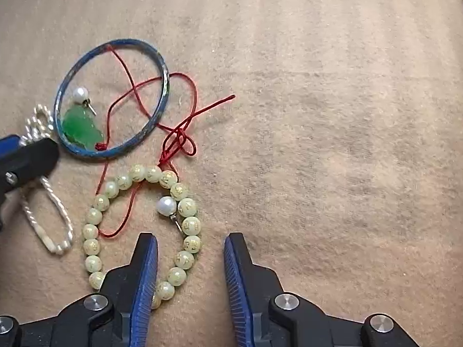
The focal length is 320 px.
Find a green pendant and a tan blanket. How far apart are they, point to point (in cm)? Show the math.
Green pendant: pixel (78, 126), depth ≈ 16.0 cm
Tan blanket: pixel (352, 159), depth ≈ 11.8 cm
Difference in the image plane ≈ 12.7 cm
Depth difference = 16.0 − 11.8 = 4.2 cm
Straight-line distance = √(difference in the image plane² + depth difference²) = √(12.7² + 4.2²) = 13.4 cm
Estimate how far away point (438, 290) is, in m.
0.090
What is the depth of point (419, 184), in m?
0.106
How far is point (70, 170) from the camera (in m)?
0.154
